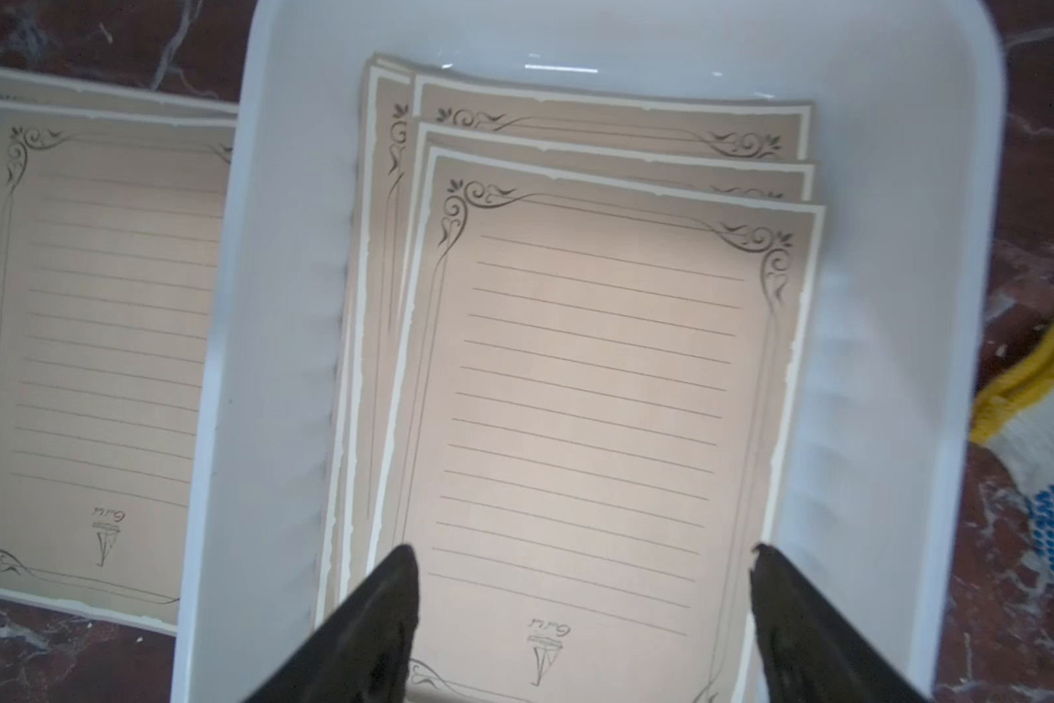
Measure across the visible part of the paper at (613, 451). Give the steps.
Physical size ≈ 18.6 cm
Edges: (388, 417), (775, 476)
Size in the image = √((775 − 388)² + (476 − 417)²) = 391 px
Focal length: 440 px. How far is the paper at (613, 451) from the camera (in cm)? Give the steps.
Depth = focal length × physical size ÷ size in the image = 440 × 18.6 ÷ 391 = 20.9 cm
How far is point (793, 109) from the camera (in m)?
0.199
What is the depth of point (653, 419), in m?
0.209
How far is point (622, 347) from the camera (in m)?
0.210
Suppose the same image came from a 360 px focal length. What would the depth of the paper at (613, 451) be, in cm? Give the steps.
Depth = focal length × physical size ÷ size in the image = 360 × 18.6 ÷ 391 = 17.1 cm
